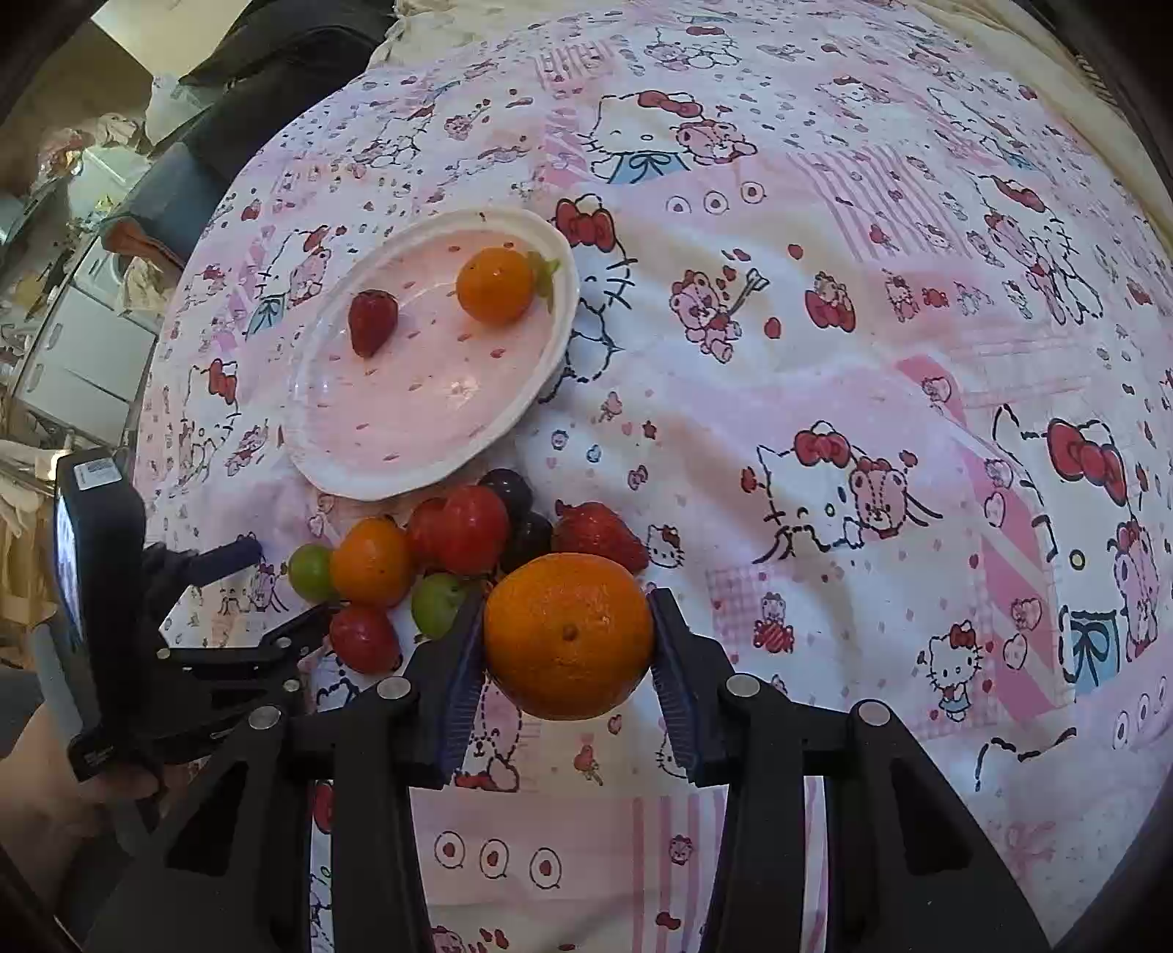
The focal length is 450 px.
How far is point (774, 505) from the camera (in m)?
0.151
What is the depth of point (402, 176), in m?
0.319
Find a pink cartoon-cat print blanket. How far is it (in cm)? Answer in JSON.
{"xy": [865, 375], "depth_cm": 16.2}
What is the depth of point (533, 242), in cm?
23.3
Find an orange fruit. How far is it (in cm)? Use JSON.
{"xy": [568, 623], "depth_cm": 9.4}
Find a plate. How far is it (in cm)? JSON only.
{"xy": [385, 425], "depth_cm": 24.6}
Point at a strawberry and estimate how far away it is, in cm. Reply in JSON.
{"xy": [588, 527], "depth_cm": 16.8}
